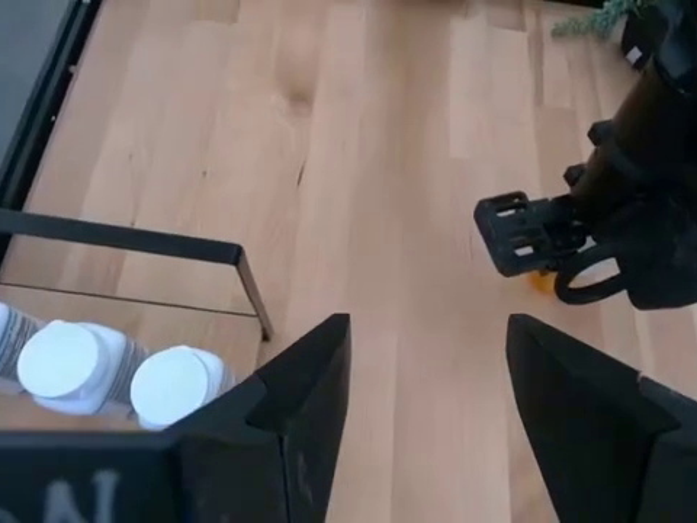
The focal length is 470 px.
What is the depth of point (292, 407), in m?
0.068
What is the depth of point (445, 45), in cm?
53.5
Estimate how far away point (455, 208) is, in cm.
45.8
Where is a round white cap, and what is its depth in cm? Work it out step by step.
Position in the image: (63, 356)
Edges: (61, 321), (61, 395)
Apparent span = 395 - 321 = 74 px
True span ≈ 3.8 cm
Distance = focal length · true span / apparent span = 470 · 3.8 / 74 = 24.1 cm
